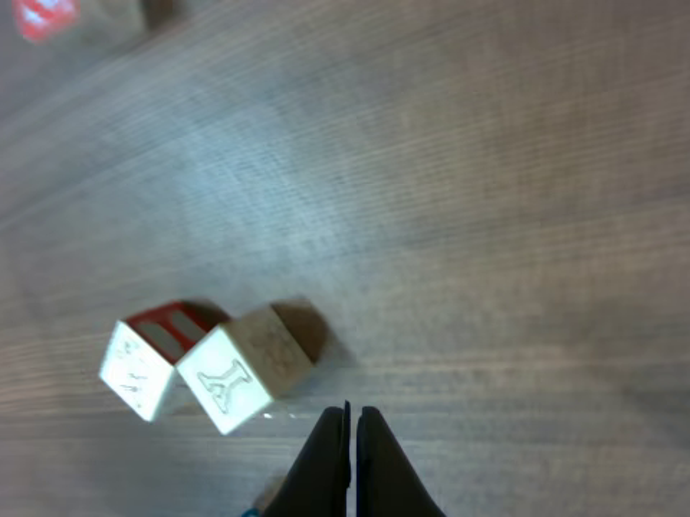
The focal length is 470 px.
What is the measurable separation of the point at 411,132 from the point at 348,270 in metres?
0.052

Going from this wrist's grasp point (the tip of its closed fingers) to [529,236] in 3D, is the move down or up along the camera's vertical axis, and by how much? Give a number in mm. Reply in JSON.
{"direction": "up", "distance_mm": 41}

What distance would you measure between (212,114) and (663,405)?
17.7 cm

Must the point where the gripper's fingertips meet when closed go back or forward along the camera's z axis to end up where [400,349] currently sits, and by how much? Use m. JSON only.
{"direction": "forward", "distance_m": 0.067}

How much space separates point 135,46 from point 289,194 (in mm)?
90

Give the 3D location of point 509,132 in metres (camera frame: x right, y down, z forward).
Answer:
(0.048, -0.037, 0.135)

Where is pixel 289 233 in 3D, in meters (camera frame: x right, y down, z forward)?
(-0.020, -0.009, 0.172)

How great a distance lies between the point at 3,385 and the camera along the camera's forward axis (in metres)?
0.273

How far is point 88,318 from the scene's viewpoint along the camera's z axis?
0.229m

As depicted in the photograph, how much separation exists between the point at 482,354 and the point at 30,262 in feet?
0.744

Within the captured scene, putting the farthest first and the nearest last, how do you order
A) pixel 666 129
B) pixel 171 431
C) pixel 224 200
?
pixel 171 431 → pixel 224 200 → pixel 666 129

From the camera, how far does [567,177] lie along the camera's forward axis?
13.0cm

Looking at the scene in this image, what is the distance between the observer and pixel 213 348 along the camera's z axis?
15.8cm

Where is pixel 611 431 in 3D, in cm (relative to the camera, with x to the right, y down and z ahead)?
(8.0, 5.2, 13.8)

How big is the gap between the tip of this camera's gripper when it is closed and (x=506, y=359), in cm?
7.2

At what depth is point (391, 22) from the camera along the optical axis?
0.143 m

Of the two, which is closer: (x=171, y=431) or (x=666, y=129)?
(x=666, y=129)

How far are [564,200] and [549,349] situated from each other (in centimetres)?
4.5

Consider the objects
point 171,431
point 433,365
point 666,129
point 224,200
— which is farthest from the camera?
point 171,431

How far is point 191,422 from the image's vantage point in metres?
0.212

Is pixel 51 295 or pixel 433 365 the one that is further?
pixel 51 295

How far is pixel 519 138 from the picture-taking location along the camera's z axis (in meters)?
0.134

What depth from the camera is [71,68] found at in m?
0.203

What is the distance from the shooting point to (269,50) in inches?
6.37

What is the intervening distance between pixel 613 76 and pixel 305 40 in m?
0.094

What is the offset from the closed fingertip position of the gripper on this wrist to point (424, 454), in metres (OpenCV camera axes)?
(0.027, 0.035, 0.070)

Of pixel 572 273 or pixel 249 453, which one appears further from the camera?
pixel 249 453
